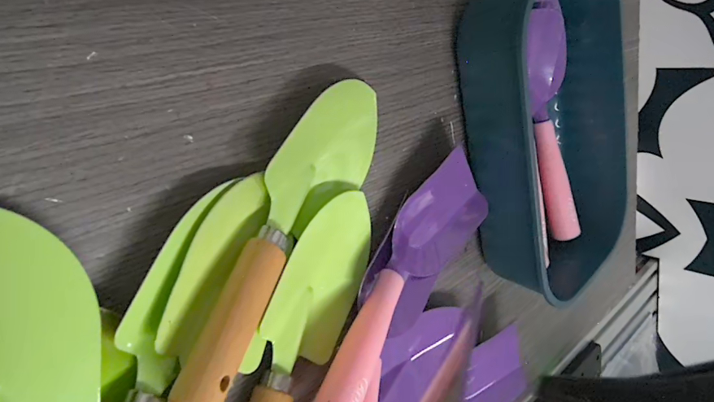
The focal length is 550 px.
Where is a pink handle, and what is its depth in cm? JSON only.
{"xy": [556, 165], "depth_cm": 47.0}
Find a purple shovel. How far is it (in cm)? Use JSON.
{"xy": [545, 23], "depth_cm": 43.6}
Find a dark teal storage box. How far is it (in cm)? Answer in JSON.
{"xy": [491, 36], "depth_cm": 36.0}
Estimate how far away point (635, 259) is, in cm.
71.9
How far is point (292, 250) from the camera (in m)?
0.288
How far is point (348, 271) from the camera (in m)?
0.333
